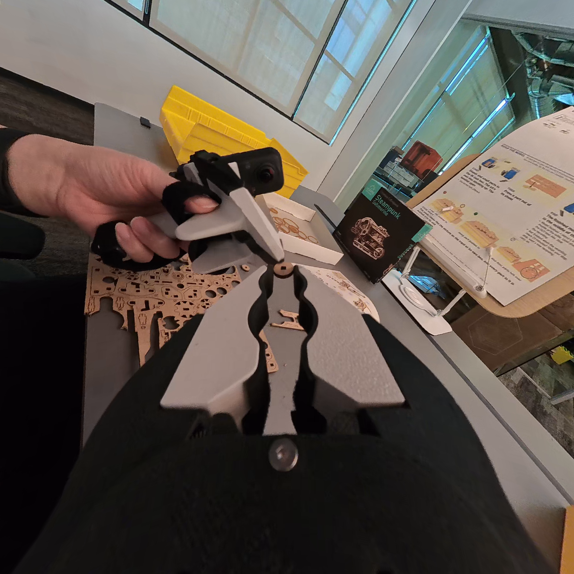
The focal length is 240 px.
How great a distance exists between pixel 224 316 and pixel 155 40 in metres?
2.950

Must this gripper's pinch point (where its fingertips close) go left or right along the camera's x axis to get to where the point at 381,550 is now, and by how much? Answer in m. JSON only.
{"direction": "right", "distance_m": 0.017}

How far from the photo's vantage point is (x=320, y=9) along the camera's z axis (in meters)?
2.308

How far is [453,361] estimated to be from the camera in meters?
0.511

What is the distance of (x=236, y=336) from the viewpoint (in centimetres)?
8.4

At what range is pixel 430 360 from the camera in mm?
463

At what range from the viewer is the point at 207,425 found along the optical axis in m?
0.062

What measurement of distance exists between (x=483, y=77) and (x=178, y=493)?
5734mm

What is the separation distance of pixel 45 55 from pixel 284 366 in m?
2.948

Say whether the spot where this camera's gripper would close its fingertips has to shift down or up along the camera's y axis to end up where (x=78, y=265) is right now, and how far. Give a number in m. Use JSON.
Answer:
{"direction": "up", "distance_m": 0.076}

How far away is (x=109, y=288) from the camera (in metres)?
0.230

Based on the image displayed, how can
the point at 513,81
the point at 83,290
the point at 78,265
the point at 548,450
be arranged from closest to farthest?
the point at 83,290
the point at 548,450
the point at 78,265
the point at 513,81

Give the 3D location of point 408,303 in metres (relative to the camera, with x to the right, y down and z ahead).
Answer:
(0.304, 0.041, 0.605)

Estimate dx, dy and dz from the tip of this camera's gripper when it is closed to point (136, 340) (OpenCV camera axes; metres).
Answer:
(-0.130, 0.060, 0.058)

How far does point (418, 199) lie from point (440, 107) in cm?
457.1

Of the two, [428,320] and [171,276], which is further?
[428,320]

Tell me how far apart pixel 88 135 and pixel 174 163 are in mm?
2014

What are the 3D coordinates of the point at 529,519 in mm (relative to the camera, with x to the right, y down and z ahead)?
(303, 291, 301)

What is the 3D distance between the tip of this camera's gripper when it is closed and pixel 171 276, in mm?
180

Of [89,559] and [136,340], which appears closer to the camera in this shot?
[89,559]

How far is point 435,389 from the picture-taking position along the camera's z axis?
0.219 feet

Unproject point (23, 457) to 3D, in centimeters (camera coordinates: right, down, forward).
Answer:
(-20.1, 13.0, 18.4)

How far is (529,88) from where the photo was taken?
3.430 m

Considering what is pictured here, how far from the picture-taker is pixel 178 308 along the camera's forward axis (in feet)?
0.824

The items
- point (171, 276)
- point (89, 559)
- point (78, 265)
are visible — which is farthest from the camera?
point (78, 265)

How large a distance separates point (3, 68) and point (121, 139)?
2.535 metres

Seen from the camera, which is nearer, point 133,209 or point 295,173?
point 133,209
